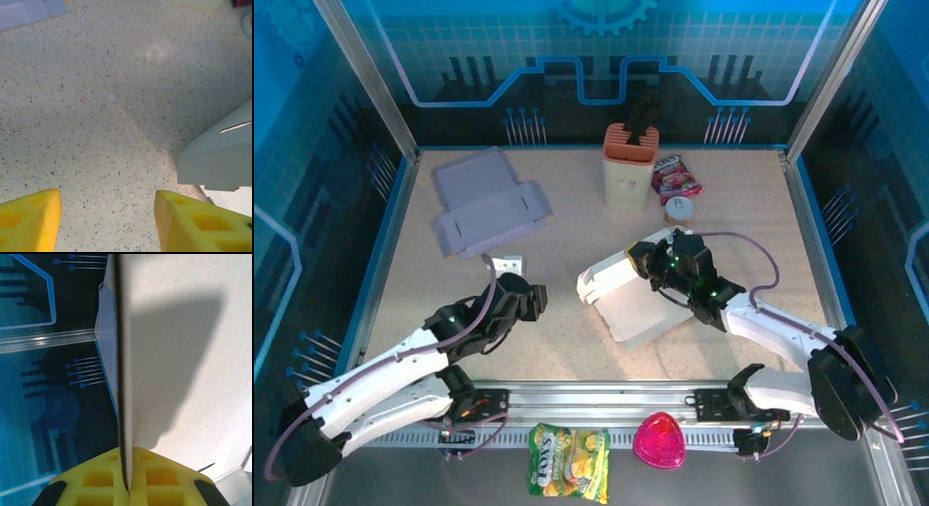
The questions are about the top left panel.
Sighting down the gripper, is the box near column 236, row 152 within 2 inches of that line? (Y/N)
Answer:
N
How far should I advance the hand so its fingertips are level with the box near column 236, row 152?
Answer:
2.4 inches
